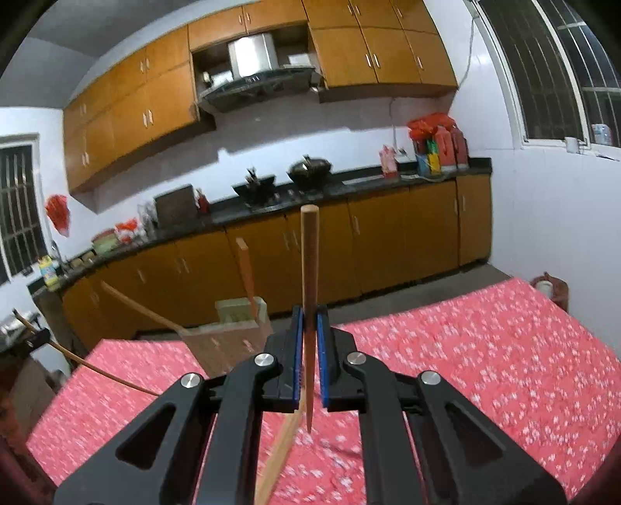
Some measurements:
[request] Distance of pixel (x=515, y=258) from the lens? A rough figure will do.
[reply] 4 feet
[request] Quick one: pixel (x=354, y=413) nearer the lens than pixel (x=443, y=258)?
[reply] yes
[request] what is the distance from camera to pixel (x=375, y=115) minus the distance to pixel (x=312, y=58)
A rough figure will do.
[reply] 1 foot
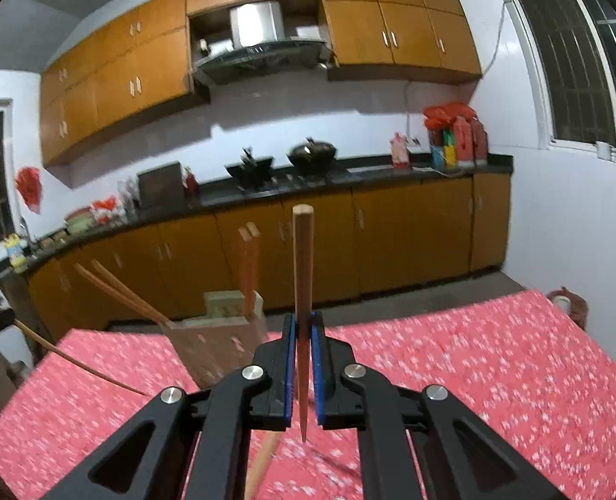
[request] Distance of pixel (x=296, y=27) from the lens? A rough figure will do.
[reply] 5 feet
[request] Quick one: pixel (x=183, y=192) nearer the lens than pixel (x=273, y=330)?
[reply] no
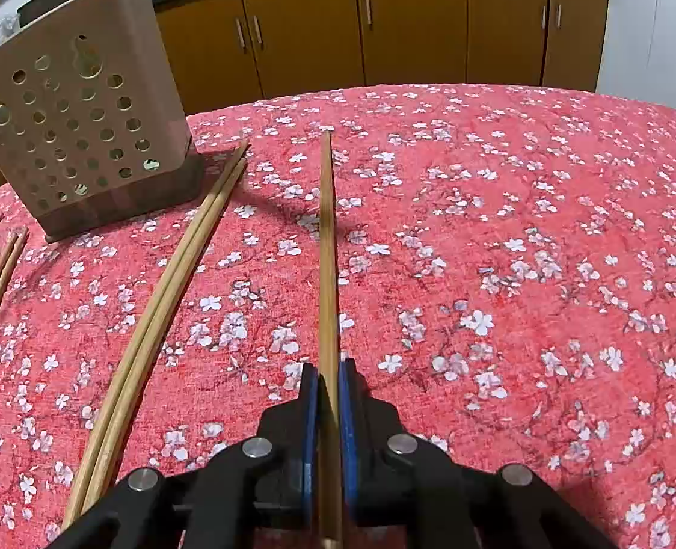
[request] Quick one: pixel (x=284, y=36) nearer the lens than pixel (x=537, y=466)?
[reply] no
